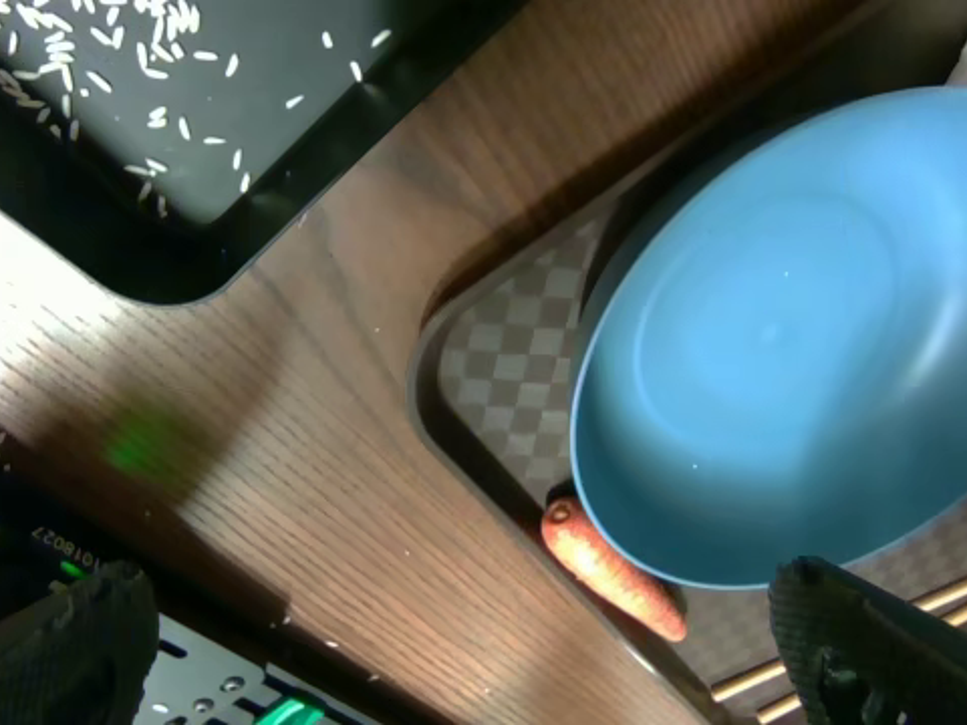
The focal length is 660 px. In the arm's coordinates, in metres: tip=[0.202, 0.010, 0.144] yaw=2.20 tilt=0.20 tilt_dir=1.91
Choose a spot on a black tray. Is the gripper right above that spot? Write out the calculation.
Black tray: pixel (164, 262)
Spot straight below the gripper: (371, 248)
Gap right in the image: about -0.064 m
Gap up in the image: about 0.006 m, after correcting for the viewing angle (in raw pixels, the point is below the landing spot)
Image right, in the arm's axes = (cos(yaw), sin(yaw)) = (cos(2.20), sin(2.20)) = (-0.589, 0.808)
Image up, in the arm's axes = (-sin(yaw), cos(yaw)) = (-0.808, -0.589)
Move = gap right * image right + gap up * image up = -0.064 * (-0.589, 0.808) + 0.006 * (-0.808, -0.589) = (0.033, -0.055) m
Target = tip + move = (0.202, 0.010) + (0.033, -0.055) = (0.235, -0.045) m
Distance to move = sqrt(0.033^2 + (-0.055)^2) = 0.064 m
Lined up (within 0.02 m)? 0.064 >= 0.02, so no
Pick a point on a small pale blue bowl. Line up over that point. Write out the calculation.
Small pale blue bowl: pixel (845, 329)
Spot straight below the gripper: (371, 248)
Gap right in the image: about 0.194 m
Gap up in the image: about -0.043 m
Image right, in the arm's axes = (cos(yaw), sin(yaw)) = (cos(2.20), sin(2.20)) = (-0.589, 0.808)
Image up, in the arm's axes = (-sin(yaw), cos(yaw)) = (-0.808, -0.589)
Move = gap right * image right + gap up * image up = 0.194 * (-0.589, 0.808) + (-0.043) * (-0.808, -0.589) = (-0.080, 0.182) m
Target = tip + move = (0.202, 0.010) + (-0.080, 0.182) = (0.122, 0.192) m
Distance to move = sqrt((-0.080)^2 + 0.182^2) = 0.199 m
Lined up already (within 0.02 m)? 0.199 >= 0.02, so no
